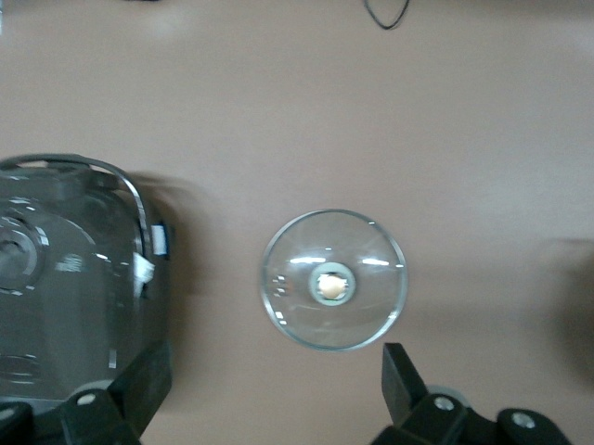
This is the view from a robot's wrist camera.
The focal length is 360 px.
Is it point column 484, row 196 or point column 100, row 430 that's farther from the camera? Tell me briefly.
Point column 484, row 196 is further.
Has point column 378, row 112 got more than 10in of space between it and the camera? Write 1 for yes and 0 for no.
1
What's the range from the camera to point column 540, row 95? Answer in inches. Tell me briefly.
Its depth is about 22.8in.
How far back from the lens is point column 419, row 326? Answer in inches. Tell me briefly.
Maybe 23.5in.
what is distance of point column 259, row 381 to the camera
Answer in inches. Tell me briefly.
24.3in or so.
